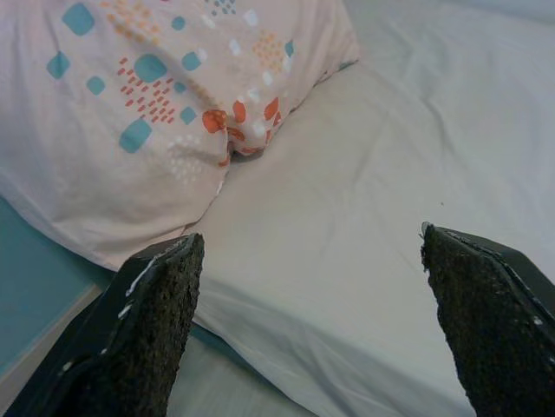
dist point <284, 261> to point <156, 148>? I need it in inches. A rough figure will do.
Answer:
7 inches
For this image, determine the depth of point <263, 147>. I need it in inches. A rough figure will do.
Answer:
19 inches
Can you tell me which is farther away, point <485, 314> or point <96, 16>?
Answer:
Point <96, 16>
